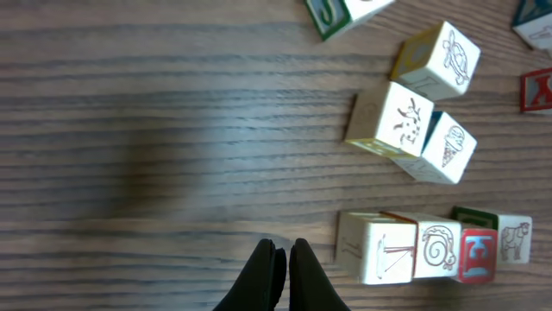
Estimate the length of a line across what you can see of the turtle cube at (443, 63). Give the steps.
Physical span ≈ 4.3 cm
Edges: (403, 43), (471, 77)
Span in the image = sqrt((471 - 403)^2 + (77 - 43)^2) = 76 px
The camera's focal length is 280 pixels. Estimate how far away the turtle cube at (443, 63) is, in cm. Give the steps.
Depth = focal length * physical span / span in the image = 280 * 4.3 / 76 = 15.8 cm
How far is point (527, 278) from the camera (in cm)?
21.7
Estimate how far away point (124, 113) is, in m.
0.128
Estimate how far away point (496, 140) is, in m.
0.205
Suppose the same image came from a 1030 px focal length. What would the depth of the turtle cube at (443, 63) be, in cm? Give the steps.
Depth = focal length * physical span / span in the image = 1030 * 4.3 / 76 = 58.3 cm
